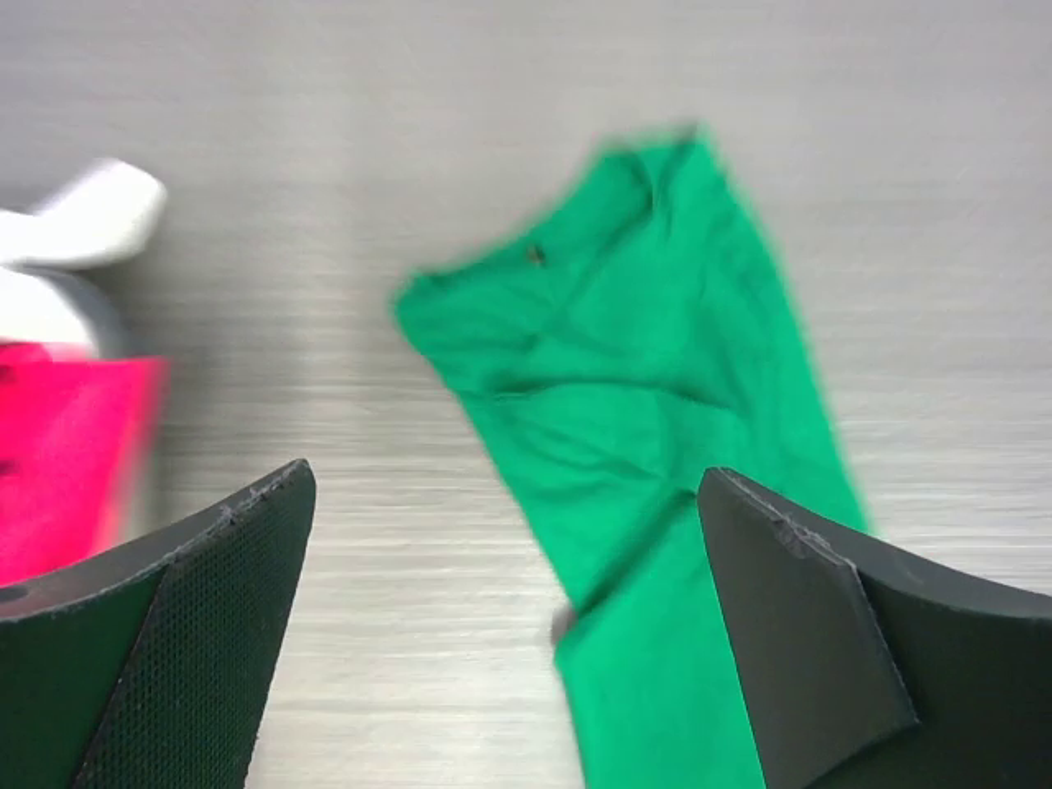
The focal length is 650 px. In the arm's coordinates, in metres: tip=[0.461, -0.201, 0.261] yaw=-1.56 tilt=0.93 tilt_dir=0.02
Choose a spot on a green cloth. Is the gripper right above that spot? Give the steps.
Green cloth: pixel (618, 352)
Where the gripper would land: (521, 450)
Error right in the picture ~ 0.059 m
Error up in the picture ~ 0.057 m
Picture right, in the arm's axes = (cos(yaw), sin(yaw)) = (cos(-1.56), sin(-1.56)) = (0.011, -1.000)
Picture up, in the arm's axes = (-sin(yaw), cos(yaw)) = (1.000, 0.011)
Move = error right * picture right + error up * picture up = 0.059 * (0.011, -1.000) + 0.057 * (1.000, 0.011) = (0.058, -0.058) m
Target = tip + move = (0.461, -0.201) + (0.058, -0.058) = (0.519, -0.259) m
Distance to move = sqrt(0.058**2 + (-0.058)**2) = 0.082 m
Lined up (within 0.02 m)? 0.082 >= 0.02, so no
